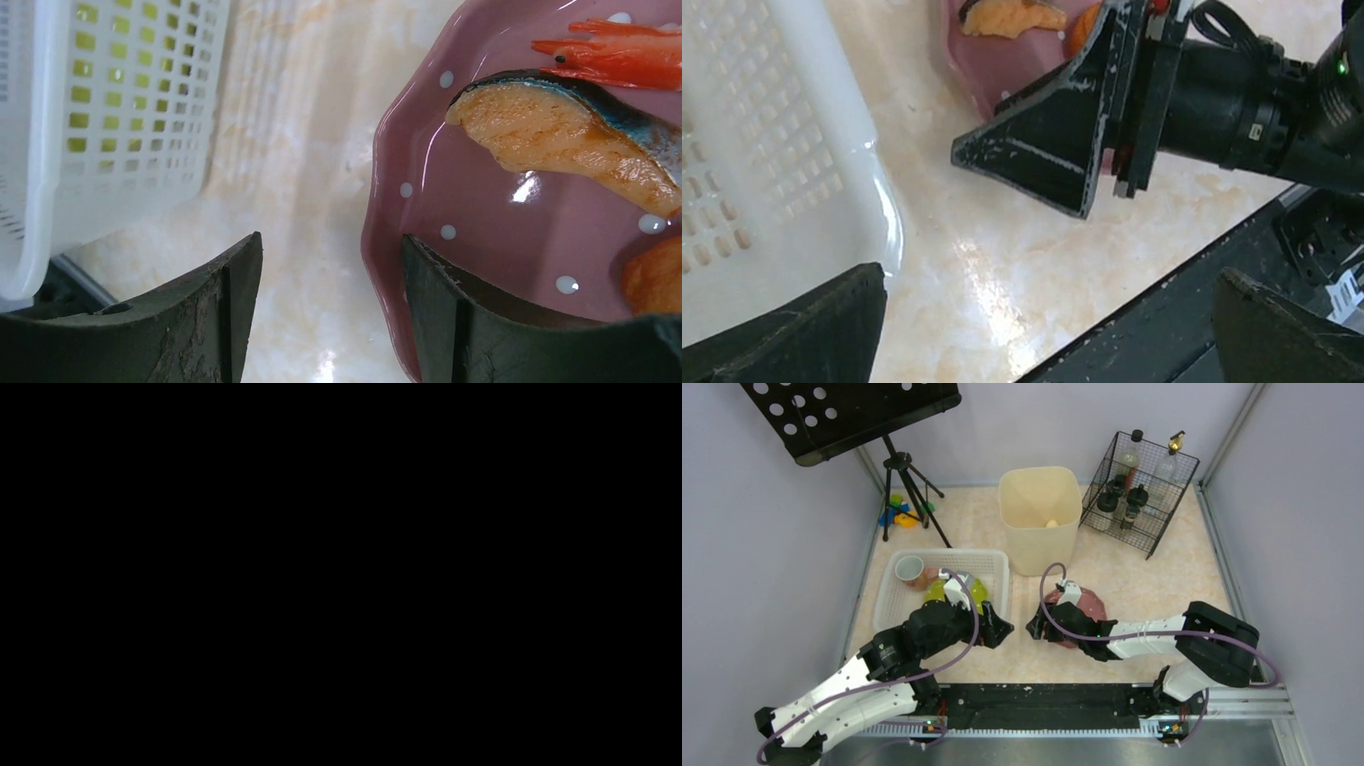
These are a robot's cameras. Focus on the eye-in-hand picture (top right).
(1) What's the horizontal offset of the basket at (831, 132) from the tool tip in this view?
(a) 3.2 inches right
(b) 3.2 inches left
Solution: b
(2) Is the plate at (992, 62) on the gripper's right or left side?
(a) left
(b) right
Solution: a
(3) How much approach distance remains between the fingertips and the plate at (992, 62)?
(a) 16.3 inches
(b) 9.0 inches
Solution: b
